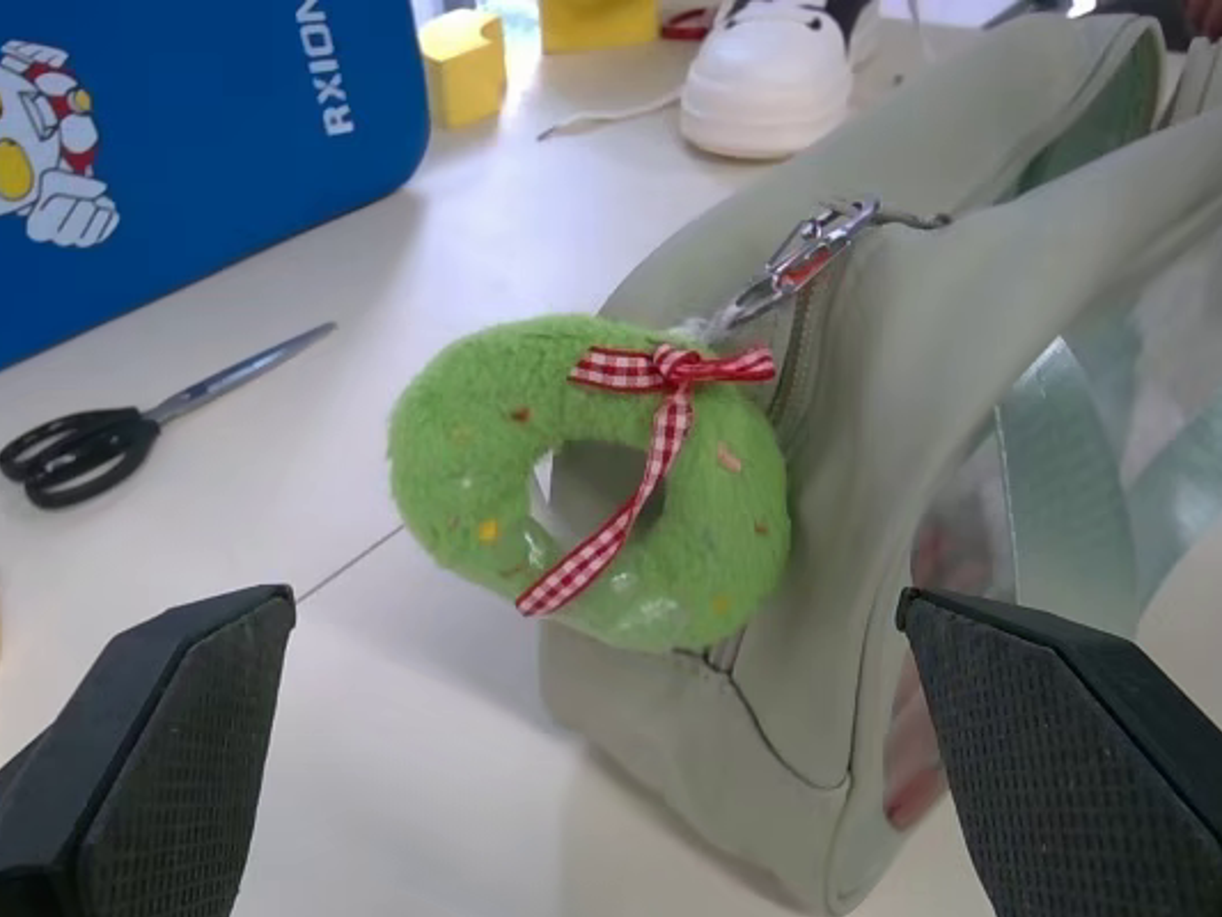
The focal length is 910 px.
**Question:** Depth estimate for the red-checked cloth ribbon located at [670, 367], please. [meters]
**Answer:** 0.149 meters

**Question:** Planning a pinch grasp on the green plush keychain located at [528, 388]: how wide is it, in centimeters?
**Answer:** 7.2 centimeters

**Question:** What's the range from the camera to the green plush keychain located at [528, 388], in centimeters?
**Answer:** 15.7 centimeters

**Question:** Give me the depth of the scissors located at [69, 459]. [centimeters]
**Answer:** 38.5 centimeters

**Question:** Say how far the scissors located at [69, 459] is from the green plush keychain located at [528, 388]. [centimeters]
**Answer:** 30.0 centimeters

